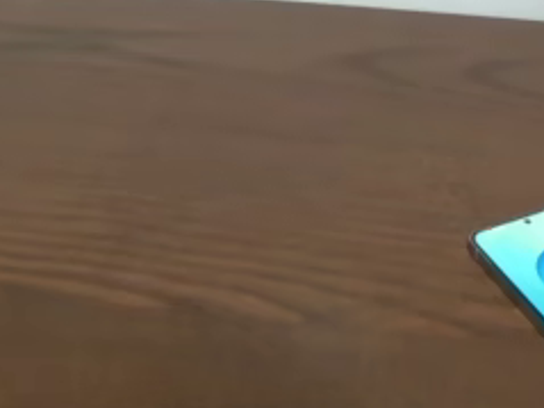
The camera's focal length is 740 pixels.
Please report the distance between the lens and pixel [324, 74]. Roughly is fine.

51 cm

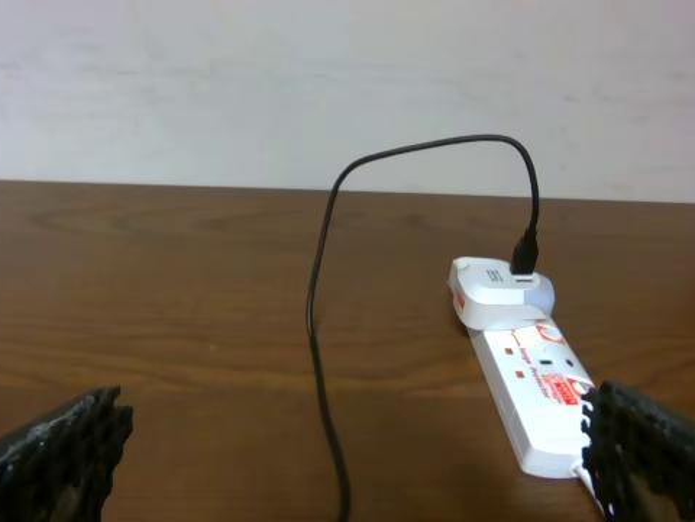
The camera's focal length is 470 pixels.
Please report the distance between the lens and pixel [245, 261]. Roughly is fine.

47 cm

